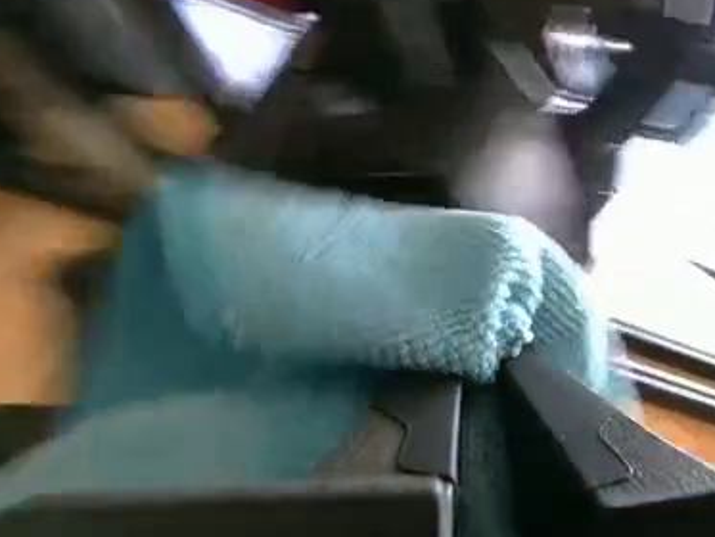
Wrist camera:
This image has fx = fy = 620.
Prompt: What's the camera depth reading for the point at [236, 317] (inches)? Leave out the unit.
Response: 4

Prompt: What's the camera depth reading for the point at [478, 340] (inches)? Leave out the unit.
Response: 3

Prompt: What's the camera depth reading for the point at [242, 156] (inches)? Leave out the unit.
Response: 6

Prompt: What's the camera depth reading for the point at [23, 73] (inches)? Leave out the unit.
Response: 5

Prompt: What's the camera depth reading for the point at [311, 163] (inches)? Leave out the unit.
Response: 6

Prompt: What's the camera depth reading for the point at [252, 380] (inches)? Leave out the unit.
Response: 4

